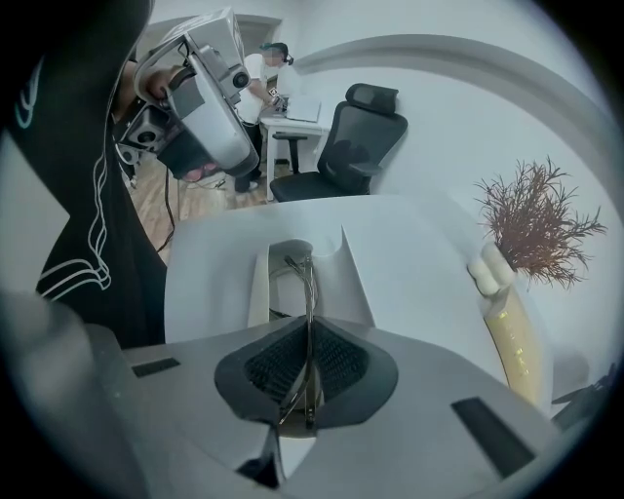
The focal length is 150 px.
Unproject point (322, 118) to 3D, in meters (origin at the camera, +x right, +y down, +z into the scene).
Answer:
(0.107, -1.311, 1.218)

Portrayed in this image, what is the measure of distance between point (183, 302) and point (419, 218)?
451 millimetres

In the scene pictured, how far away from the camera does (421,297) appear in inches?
6.57

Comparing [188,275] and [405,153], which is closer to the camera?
[188,275]

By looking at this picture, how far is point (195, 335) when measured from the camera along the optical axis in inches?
3.87

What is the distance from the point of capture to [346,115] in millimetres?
793

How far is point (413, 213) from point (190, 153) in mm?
416

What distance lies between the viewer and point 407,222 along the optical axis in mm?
280

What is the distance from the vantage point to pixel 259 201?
5.059ft

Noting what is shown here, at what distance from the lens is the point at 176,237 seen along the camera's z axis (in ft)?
0.510

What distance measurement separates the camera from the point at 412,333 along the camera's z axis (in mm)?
134

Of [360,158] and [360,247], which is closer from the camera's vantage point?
[360,247]

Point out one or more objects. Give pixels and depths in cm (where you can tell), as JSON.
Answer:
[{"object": "case", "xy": [260, 291], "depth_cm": 12.2}, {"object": "cream vase", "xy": [512, 331]}, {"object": "dried branch", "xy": [531, 225]}]

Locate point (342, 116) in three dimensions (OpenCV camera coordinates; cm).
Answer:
(21.5, -90.7, 81.3)

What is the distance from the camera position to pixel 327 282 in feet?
0.509

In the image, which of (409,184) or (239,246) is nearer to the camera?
(239,246)

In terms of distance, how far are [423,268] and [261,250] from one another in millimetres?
244

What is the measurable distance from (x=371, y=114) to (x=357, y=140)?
7.62 inches
